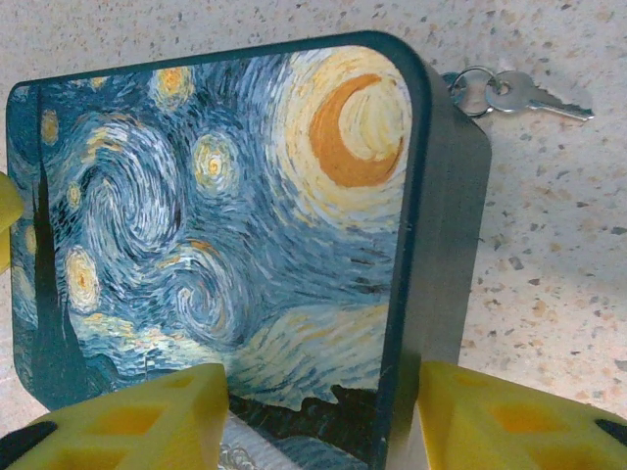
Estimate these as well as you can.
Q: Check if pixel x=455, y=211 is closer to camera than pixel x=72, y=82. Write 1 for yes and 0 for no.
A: 1
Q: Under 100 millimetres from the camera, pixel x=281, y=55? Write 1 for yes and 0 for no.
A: 1
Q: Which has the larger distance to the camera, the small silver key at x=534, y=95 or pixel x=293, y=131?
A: the small silver key at x=534, y=95
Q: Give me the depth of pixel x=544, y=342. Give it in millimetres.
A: 121 millimetres
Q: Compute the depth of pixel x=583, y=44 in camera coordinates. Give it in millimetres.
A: 110 millimetres
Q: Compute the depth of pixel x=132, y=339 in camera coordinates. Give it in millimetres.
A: 114 millimetres
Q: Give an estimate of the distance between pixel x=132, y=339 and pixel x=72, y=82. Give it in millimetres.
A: 84 millimetres
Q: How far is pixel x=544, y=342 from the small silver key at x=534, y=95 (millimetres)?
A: 77 millimetres
